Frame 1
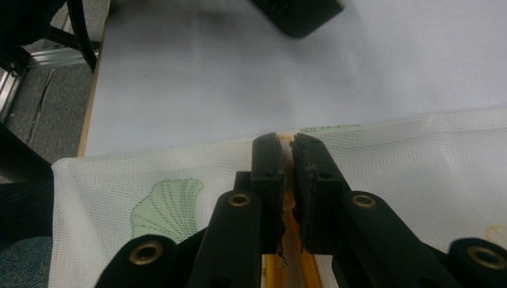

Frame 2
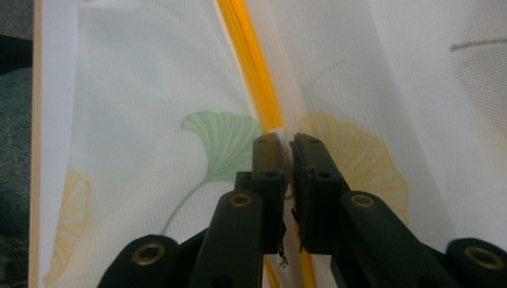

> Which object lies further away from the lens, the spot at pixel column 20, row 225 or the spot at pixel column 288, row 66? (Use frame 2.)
The spot at pixel column 20, row 225.
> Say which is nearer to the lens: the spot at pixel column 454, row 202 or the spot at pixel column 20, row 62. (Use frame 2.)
The spot at pixel column 454, row 202.
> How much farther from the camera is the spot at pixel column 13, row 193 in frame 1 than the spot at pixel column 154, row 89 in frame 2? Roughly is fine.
10 cm.
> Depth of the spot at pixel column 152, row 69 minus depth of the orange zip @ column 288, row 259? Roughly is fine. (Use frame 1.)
8 cm.
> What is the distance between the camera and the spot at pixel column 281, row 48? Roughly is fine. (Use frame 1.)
17 cm.
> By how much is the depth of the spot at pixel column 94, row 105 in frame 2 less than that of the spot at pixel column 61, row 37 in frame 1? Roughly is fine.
91 cm.
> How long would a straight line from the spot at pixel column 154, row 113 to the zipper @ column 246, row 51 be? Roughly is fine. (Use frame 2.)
6 cm.
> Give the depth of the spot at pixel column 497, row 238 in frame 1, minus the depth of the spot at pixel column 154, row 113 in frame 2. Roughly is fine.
-3 cm.
